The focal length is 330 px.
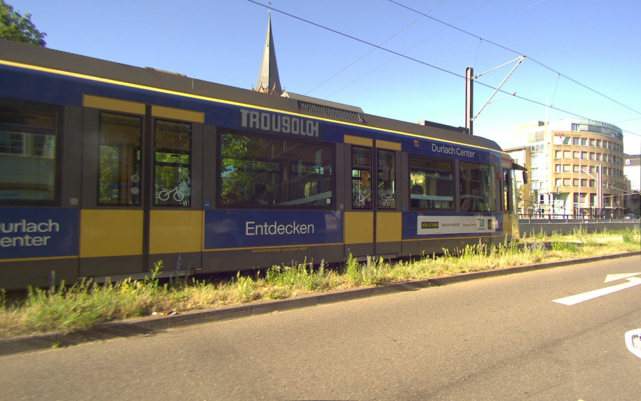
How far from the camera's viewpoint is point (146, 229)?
187 inches

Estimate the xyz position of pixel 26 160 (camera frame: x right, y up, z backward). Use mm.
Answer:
(-3670, 502, -4068)

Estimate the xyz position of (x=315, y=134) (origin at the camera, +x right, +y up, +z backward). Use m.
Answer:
(-0.14, 1.24, -6.22)

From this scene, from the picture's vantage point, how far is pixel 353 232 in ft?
21.7

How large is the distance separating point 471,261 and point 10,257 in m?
7.76

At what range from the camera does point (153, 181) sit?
15.7 feet

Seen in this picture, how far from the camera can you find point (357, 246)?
264 inches

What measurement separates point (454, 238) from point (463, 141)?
2451 millimetres

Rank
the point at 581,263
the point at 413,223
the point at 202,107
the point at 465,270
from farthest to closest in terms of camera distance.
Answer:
the point at 581,263
the point at 413,223
the point at 465,270
the point at 202,107

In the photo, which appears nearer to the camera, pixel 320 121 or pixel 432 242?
pixel 320 121

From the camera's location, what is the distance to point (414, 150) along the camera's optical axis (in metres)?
7.56

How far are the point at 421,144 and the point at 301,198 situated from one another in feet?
11.2

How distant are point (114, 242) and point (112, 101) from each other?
1856mm

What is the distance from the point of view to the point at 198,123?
5.13 metres

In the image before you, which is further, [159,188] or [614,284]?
[614,284]

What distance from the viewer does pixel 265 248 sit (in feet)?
18.6

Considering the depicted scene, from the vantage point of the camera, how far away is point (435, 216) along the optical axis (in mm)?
7890

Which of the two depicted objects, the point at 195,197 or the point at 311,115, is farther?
the point at 311,115

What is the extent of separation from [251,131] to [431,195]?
6.96m

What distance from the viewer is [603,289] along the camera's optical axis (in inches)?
232

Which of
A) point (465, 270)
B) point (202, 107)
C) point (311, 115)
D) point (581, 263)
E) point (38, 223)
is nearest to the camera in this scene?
point (38, 223)

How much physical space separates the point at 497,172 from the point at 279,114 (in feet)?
22.8

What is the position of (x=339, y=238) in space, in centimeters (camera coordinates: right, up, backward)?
(32, -67, -645)
